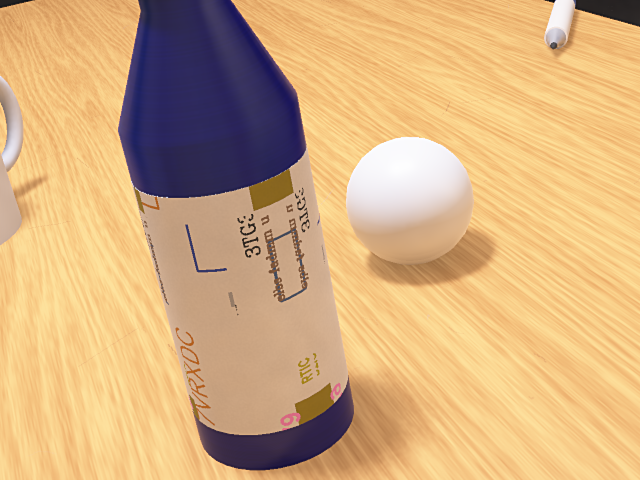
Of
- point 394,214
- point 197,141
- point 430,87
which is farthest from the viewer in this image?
point 430,87

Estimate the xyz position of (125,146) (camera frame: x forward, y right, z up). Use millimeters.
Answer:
(305, -59, 28)

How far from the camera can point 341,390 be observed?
0.35 meters

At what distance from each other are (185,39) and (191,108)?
20mm

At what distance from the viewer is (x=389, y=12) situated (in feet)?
2.89

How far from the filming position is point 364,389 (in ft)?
1.23

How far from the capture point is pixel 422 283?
1.437 ft

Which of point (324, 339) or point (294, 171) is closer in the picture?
point (294, 171)

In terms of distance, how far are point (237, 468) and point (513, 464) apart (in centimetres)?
9.3

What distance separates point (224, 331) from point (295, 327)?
0.075 ft

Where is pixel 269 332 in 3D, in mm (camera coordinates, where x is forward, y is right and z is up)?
(318, -16, -29)

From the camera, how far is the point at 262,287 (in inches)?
12.25

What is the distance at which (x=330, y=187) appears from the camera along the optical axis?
551 mm

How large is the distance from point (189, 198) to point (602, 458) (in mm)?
153

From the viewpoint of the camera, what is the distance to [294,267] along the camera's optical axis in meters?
0.32

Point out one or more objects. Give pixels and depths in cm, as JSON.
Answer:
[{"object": "marker", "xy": [559, 23], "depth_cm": 70.7}]

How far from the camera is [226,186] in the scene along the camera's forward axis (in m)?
0.29

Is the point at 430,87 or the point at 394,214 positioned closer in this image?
the point at 394,214
